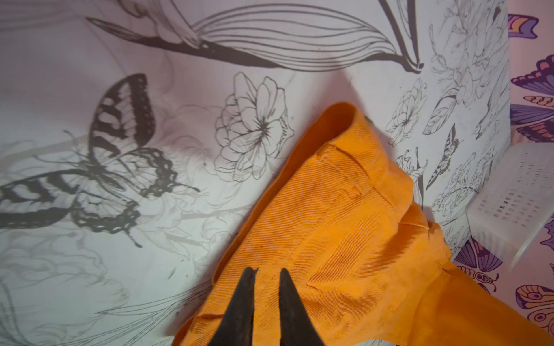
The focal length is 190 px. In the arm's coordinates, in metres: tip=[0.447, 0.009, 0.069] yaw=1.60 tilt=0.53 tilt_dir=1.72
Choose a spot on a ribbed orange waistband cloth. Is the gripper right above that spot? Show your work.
Ribbed orange waistband cloth: at (344, 225)
Spot straight below the gripper: (229, 217)
Gap right in the image ≈ 0.094 m
Gap up in the image ≈ -0.026 m
Image right, in the arm's axes = (cos(yaw), sin(yaw)) = (cos(1.60), sin(1.60)) = (-0.029, 1.000)
Image up, in the arm's axes = (-sin(yaw), cos(yaw)) = (-1.000, -0.029)
Move = gap right × image right + gap up × image up = 0.094 × (-0.029, 1.000) + (-0.026) × (-1.000, -0.029) = (0.023, 0.095) m
Target = tip + move = (0.447, 0.009) + (0.023, 0.095) = (0.470, 0.104) m
Distance to move = √(0.023² + 0.095²) = 0.098 m
Lined up (within 0.02 m)? 0.098 ≥ 0.02, so no
